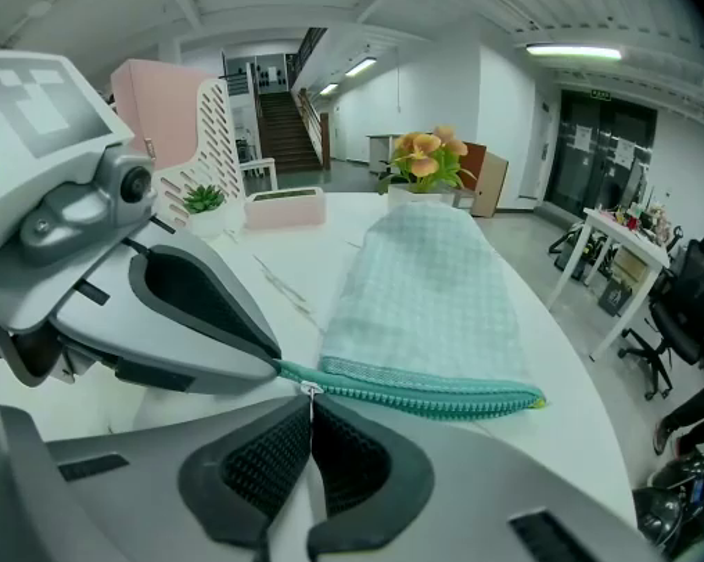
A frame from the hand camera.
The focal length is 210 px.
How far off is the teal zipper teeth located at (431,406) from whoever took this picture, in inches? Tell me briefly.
It's about 3.9 inches away.
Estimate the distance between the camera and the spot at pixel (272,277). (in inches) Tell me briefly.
Somewhere near 8.3 inches.
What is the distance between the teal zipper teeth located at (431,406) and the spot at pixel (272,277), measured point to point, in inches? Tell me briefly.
Just about 7.2 inches.
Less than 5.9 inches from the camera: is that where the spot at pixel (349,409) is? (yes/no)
yes
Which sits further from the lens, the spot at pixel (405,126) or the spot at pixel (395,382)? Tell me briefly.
The spot at pixel (405,126), I'd say.
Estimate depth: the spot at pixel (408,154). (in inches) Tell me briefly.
Its depth is about 9.6 inches.
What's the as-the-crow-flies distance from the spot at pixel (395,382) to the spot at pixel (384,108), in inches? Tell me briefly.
Roughly 186.3 inches.
